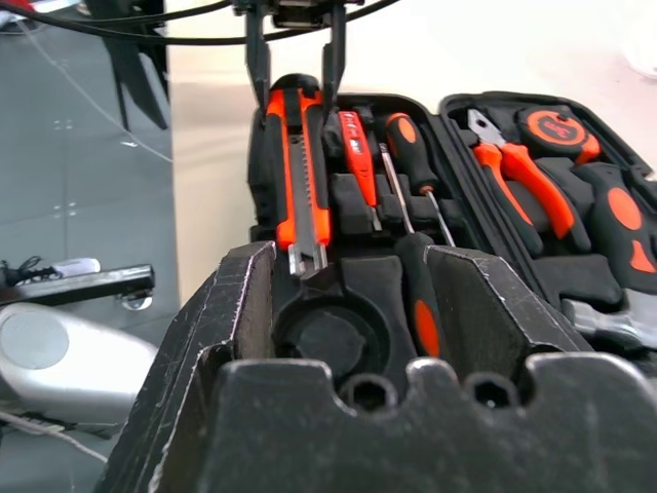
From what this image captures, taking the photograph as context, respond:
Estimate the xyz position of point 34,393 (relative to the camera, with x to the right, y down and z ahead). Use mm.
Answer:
(-237, 121, 328)

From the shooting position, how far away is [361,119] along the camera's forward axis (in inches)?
12.55

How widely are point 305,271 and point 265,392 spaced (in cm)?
15.2

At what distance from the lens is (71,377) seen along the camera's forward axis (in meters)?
0.347

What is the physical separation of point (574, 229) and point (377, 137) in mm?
152

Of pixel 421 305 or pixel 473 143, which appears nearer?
pixel 421 305

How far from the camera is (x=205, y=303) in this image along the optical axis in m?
0.071

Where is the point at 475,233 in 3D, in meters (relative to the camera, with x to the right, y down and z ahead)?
(0.093, -0.007, 0.253)

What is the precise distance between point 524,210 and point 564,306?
7.5 cm

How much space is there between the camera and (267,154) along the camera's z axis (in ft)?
0.838

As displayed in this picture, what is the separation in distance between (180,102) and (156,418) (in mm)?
344

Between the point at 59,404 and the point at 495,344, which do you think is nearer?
the point at 495,344

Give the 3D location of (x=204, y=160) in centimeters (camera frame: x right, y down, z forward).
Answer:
(-9.2, -6.4, 31.0)

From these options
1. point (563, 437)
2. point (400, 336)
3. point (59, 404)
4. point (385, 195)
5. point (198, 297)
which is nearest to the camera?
point (563, 437)

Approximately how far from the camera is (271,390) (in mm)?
61

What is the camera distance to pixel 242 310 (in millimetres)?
68

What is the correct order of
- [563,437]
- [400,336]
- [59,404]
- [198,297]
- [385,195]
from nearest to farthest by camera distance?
[563,437], [198,297], [400,336], [385,195], [59,404]

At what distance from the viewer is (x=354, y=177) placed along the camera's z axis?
0.903 ft

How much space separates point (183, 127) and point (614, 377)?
0.337 metres

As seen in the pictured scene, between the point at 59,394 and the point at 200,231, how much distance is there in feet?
0.688

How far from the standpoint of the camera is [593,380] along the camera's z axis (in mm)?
60

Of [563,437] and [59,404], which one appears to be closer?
[563,437]

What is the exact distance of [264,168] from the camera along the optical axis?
258mm
